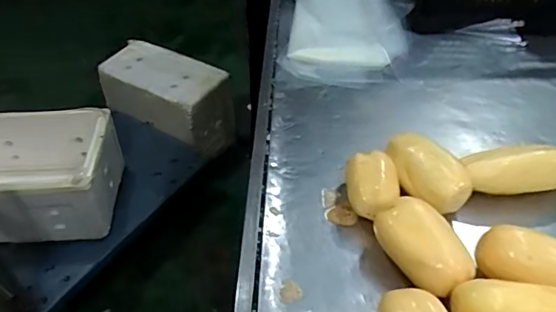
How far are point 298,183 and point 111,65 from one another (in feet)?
4.368

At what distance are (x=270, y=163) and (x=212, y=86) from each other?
1.021 metres

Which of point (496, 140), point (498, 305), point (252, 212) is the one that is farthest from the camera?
point (496, 140)

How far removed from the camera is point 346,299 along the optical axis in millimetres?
636

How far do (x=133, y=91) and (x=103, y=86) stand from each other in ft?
0.538

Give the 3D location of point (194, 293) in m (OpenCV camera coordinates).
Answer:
(-0.262, 0.429, 1.482)

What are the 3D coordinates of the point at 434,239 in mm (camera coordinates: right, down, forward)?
(198, 108, 654)

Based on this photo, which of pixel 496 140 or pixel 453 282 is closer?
pixel 453 282

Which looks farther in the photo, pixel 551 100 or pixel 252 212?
pixel 551 100

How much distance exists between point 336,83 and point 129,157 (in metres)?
0.995

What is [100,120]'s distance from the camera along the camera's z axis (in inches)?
58.41

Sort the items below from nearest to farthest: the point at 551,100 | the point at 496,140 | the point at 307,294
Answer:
the point at 307,294
the point at 496,140
the point at 551,100

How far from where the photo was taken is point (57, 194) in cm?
130.0

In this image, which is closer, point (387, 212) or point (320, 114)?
point (387, 212)

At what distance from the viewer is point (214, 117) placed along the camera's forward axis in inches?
72.93

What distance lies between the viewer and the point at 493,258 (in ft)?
2.041

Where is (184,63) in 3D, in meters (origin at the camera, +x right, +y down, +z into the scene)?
(-0.360, -0.351, 1.846)

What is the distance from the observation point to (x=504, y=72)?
1.032 m

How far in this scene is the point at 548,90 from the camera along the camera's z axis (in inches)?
38.66

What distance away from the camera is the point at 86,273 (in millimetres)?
1363

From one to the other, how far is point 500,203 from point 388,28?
1.683ft

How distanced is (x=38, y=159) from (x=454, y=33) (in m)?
1.287

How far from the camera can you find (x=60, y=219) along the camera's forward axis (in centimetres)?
135.2
